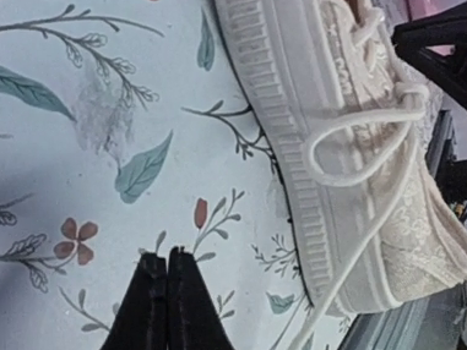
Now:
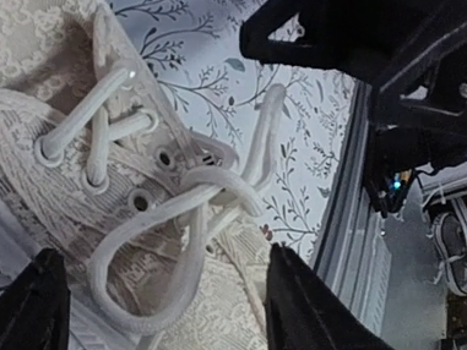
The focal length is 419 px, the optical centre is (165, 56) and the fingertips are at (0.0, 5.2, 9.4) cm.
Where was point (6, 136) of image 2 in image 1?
[343, 23]
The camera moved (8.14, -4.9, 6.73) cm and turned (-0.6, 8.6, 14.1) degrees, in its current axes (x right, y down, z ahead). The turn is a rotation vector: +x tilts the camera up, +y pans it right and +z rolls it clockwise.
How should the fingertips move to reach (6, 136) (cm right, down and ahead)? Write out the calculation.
Match in image 1: (343, 23)
Lens distortion: too large to triangulate
Depth: about 9.8 cm
Right of the camera: about -4.0 cm
Down from the camera: about 2.0 cm
From the fingertips = (right, down, depth) - fingertips = (-4.0, 2.0, 9.8) - (0.0, 5.2, 9.4) = (-4.0, -3.2, 0.4) cm
Would closing now pinch that exact spot? no
